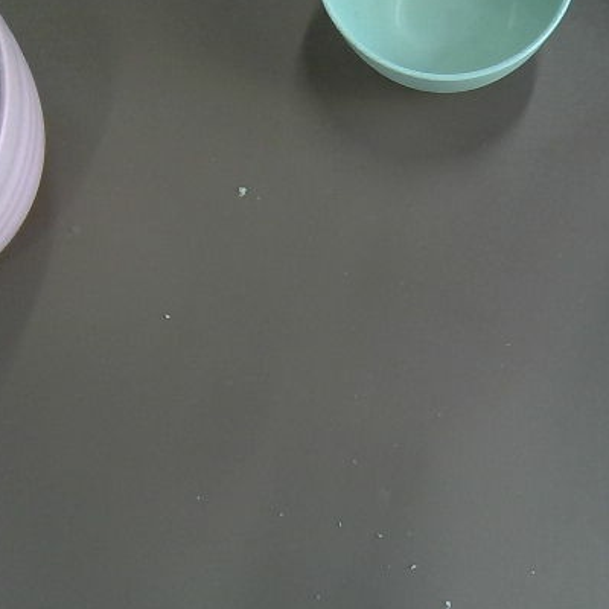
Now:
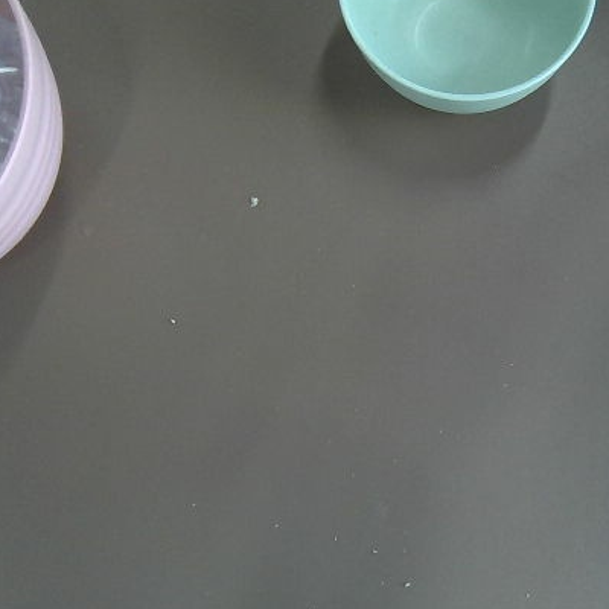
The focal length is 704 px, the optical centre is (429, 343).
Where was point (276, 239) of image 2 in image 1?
[266, 229]
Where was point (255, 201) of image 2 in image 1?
[243, 191]
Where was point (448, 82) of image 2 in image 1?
[432, 61]
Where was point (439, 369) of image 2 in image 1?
[435, 352]
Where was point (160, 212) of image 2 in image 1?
[148, 206]
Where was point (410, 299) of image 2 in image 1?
[403, 283]
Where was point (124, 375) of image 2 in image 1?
[121, 372]
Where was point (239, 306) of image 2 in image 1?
[233, 298]
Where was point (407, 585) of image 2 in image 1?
[413, 567]
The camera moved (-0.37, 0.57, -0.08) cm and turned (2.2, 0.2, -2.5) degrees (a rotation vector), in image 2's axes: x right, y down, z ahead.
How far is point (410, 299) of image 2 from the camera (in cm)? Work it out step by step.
Match in image 1: (403, 283)
Lens distortion: small
With the camera's turn undone = (403, 283) rotated by (-2.2, -0.2, 2.5) degrees = (403, 309)
Shift in y = 309 - 299 = 10 px
Pixels from centre = 309 - 343 = -34 px
Depth = (focal length * move down - pixels from centre * move ahead) / shift = (704 * 0.57 - (-34) * (-0.08)) / 10 = (401.28 - 2.72) / 10 = 398.56 / 10 = 39.9 cm
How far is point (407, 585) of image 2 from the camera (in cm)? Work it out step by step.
Match in image 1: (413, 567)
Lens distortion: small
With the camera's turn undone = (413, 567) rotated by (-2.2, -0.2, 2.5) degrees = (400, 596)
Shift in y = 596 - 585 = 11 px
Pixels from centre = 596 - 343 = 253 px
Depth = (focal length * move down - pixels from centre * move ahead) / shift = (704 * 0.57 - 253 * (-0.08)) / 11 = (401.28 - (-20.24)) / 11 = 421.52 / 11 = 38.3 cm
